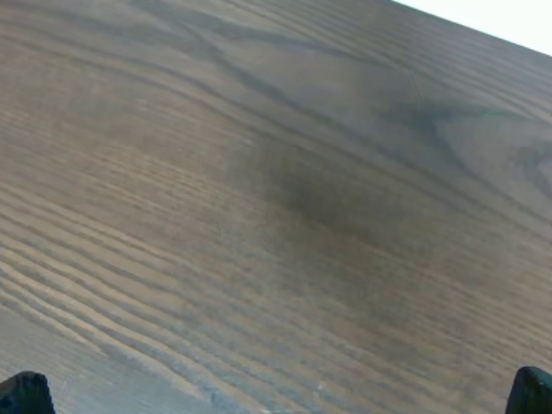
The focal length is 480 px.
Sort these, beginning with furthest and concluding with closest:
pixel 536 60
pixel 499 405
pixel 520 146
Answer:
pixel 536 60, pixel 520 146, pixel 499 405

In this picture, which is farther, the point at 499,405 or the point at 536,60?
the point at 536,60

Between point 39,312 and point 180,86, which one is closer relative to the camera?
point 39,312

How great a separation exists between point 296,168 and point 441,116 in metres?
0.121

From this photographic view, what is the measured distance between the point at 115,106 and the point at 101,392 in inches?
8.23

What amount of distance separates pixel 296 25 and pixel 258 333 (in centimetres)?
24.7

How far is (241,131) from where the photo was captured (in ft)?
1.205

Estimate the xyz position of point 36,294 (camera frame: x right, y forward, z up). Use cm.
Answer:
(-16.4, 32.4, -6.0)

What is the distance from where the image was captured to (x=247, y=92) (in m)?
0.378

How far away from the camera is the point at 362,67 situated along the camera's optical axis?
1.272 feet

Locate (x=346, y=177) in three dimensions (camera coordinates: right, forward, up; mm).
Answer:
(52, 357, 22)

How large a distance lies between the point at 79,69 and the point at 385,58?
243 mm

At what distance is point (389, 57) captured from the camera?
1.284 ft

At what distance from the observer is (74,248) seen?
335mm

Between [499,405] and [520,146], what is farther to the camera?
[520,146]

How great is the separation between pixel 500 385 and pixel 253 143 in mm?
239

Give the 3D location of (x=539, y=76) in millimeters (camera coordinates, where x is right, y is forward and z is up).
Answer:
(210, 389, 104)

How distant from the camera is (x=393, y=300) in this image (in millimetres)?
329

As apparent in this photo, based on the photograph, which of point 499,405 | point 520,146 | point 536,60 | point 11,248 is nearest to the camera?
point 499,405

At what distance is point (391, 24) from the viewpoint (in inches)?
15.82

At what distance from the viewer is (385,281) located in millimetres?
333

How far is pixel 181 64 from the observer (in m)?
0.385

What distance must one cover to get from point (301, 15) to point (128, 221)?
0.718ft
